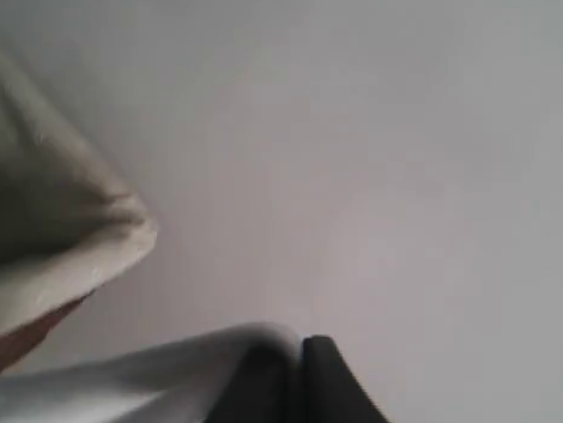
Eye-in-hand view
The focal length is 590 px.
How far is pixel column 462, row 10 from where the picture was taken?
Roughly 41.6 centimeters.
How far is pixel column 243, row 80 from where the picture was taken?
Roughly 48.8 centimeters.
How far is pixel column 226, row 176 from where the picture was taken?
Roughly 51.0 centimeters.
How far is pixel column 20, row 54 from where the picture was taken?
Roughly 56.3 centimeters.
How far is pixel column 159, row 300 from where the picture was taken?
Roughly 56.2 centimeters.
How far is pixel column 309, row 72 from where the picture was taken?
Roughly 46.6 centimeters.
